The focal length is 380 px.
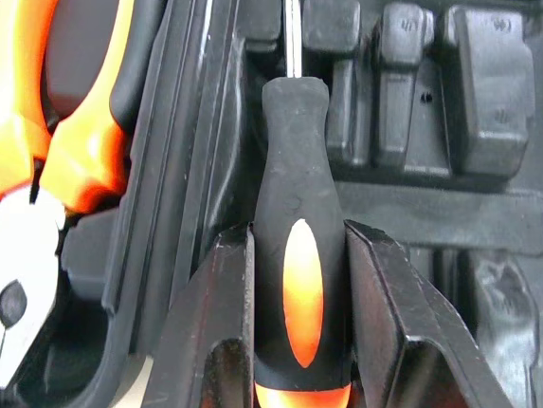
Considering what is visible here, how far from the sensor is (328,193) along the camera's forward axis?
0.08m

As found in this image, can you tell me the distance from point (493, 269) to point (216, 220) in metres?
0.07

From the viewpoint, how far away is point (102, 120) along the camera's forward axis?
0.335ft

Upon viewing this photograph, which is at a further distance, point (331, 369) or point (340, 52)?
point (340, 52)

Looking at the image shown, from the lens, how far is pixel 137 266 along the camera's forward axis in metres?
0.09

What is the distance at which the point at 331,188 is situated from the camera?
0.277 ft

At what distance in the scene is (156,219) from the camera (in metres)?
0.09

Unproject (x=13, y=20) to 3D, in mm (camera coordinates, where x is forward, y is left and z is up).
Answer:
(111, 77, 55)

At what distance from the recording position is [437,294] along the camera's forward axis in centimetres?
6.4

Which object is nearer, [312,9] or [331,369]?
[331,369]

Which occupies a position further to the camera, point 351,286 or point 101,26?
point 101,26

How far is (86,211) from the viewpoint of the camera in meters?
0.10

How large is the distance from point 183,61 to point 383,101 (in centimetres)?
5.7

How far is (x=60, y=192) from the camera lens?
0.320 ft

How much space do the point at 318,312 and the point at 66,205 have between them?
7.1 cm

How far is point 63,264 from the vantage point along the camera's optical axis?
9.3 cm

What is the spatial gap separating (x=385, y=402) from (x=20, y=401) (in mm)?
88

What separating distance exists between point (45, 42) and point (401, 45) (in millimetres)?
109

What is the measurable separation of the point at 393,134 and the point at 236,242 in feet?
0.18

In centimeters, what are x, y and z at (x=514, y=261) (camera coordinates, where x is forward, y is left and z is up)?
(9.5, -6.2, -1.5)

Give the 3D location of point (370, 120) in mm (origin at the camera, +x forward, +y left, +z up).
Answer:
(109, -28, 24)
